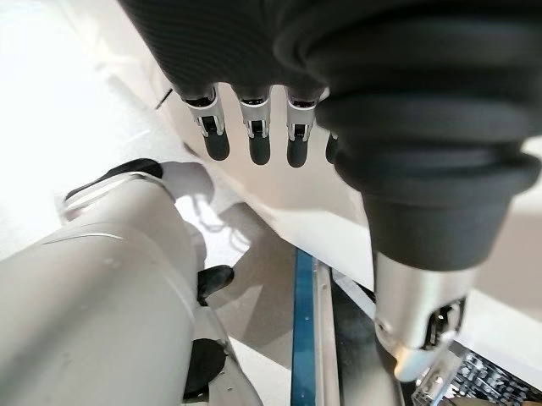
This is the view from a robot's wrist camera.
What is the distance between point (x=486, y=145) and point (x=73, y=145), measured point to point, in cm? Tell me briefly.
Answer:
71.1 centimeters or so.
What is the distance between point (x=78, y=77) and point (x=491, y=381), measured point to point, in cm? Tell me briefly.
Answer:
90.5 centimeters or so.
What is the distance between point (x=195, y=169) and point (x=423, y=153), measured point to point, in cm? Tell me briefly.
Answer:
65.2 centimeters or so.
